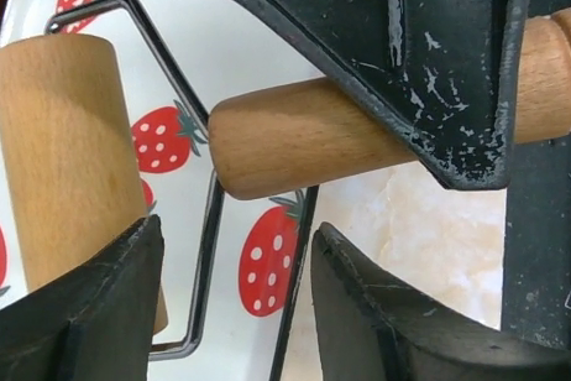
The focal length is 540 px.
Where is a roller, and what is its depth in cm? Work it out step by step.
Location: (71, 167)
Edge pixels: (5, 169), (131, 144)
Apparent size = sqrt((131 - 5)^2 + (169 - 144)^2) = 128 px
Real size: about 3.7 cm
Distance = focal length * real size / apparent size = 540 * 3.7 / 128 = 15.6 cm
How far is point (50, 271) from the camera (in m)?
0.15
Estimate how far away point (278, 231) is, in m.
0.33
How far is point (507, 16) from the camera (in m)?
0.10
